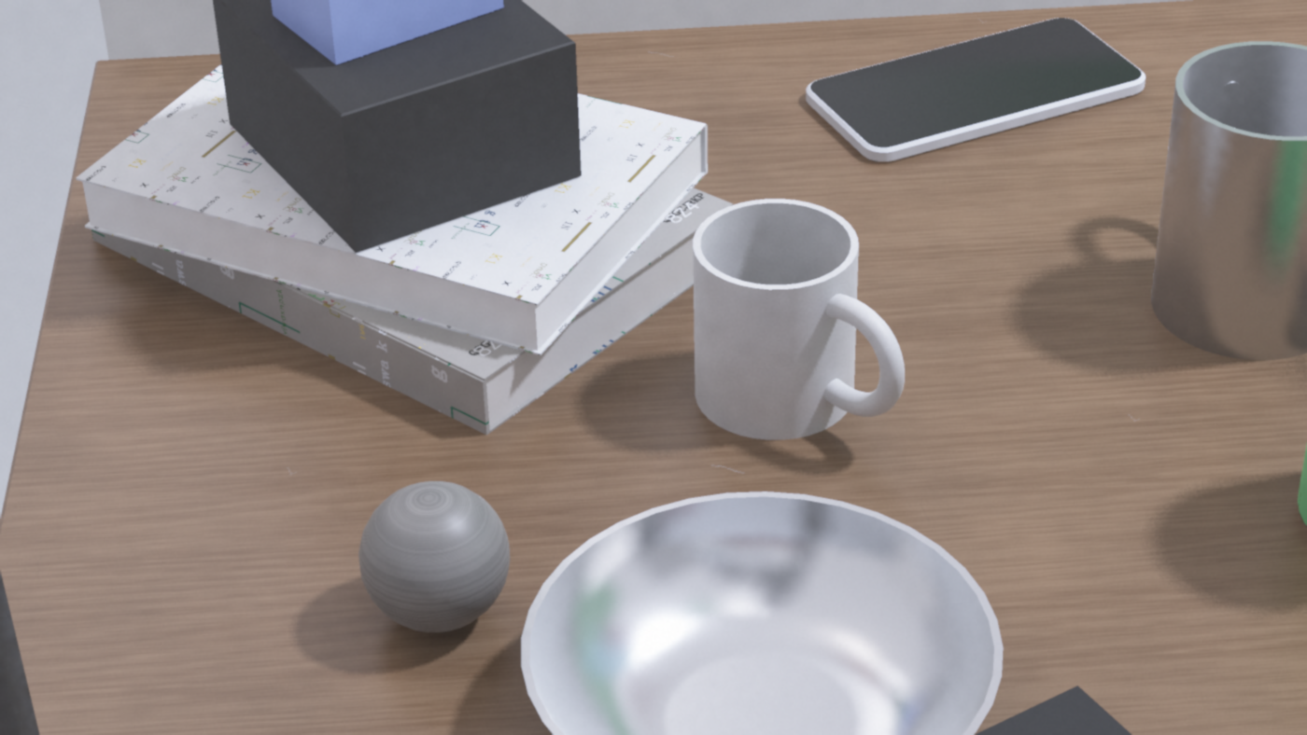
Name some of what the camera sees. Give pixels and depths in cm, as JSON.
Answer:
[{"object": "phone", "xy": [973, 89], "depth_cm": 126.1}]

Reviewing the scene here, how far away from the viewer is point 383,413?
1067mm

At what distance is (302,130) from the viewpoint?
107.4 cm

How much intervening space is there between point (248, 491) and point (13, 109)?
2228 millimetres

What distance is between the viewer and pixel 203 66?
131.3 cm

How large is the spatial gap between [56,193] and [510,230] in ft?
6.570

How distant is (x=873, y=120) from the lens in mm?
1238

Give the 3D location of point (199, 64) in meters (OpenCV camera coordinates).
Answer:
(-0.235, -0.157, 1.315)

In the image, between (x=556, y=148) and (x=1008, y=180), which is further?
(x=1008, y=180)

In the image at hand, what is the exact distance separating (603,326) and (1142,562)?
0.259 m

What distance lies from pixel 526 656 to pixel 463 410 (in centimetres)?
19.5

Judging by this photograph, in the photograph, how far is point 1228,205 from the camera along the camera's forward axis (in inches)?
41.22

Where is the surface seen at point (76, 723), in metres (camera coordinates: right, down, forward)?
(-0.209, 0.129, 0.920)

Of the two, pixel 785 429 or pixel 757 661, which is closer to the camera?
pixel 757 661

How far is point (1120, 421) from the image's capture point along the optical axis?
105.2 centimetres

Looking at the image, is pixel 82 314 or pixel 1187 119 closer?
pixel 1187 119

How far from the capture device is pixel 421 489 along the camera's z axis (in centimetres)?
93.6

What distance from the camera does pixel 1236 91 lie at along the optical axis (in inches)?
43.23
